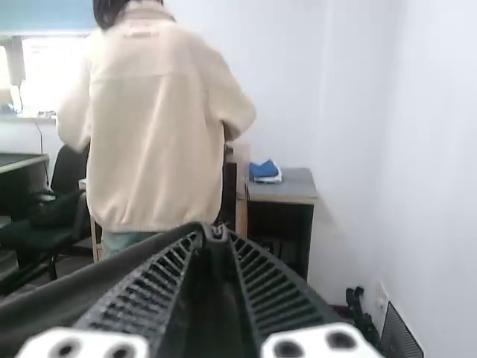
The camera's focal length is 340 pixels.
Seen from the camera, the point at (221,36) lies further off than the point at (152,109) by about 720 millimetres.
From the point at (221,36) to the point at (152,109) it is 888 millimetres.
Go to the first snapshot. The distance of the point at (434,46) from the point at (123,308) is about 1379 millimetres.
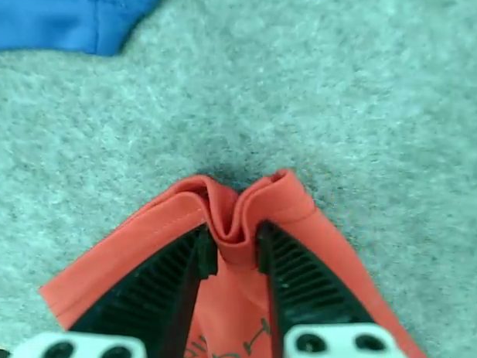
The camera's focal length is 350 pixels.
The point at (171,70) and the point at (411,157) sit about 86 millimetres from each other.
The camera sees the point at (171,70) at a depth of 113 millimetres.
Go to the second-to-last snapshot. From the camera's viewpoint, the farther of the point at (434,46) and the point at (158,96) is the point at (434,46).
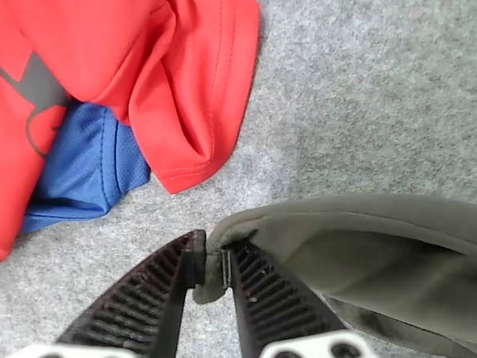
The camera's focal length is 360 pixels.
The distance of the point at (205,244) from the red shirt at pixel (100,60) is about 81 millimetres.
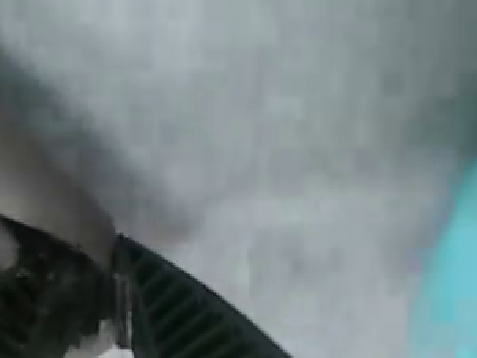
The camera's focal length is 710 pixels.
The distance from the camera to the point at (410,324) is 163 millimetres.
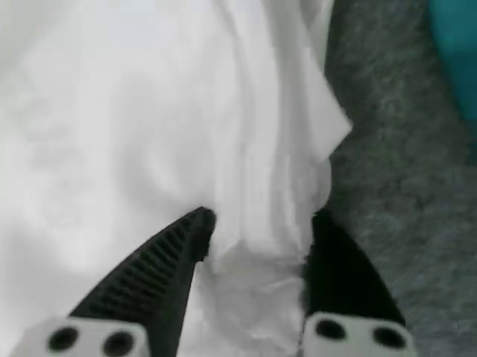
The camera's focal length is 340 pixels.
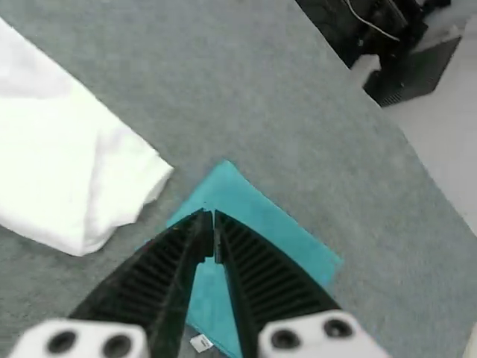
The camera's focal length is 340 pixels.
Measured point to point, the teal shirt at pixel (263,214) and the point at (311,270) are 78 millimetres apart.
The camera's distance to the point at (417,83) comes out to 1165 millimetres.
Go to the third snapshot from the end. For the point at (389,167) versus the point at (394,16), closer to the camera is the point at (394,16).
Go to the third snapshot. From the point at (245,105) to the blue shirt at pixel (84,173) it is 83 millimetres.
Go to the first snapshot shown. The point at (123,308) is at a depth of 86 millimetres.
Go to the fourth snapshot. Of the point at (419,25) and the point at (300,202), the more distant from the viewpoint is the point at (300,202).
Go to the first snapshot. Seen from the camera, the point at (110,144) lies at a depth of 954 millimetres.
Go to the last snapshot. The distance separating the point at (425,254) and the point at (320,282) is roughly 210 millimetres.
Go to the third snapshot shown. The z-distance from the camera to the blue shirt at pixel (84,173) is 173 millimetres.
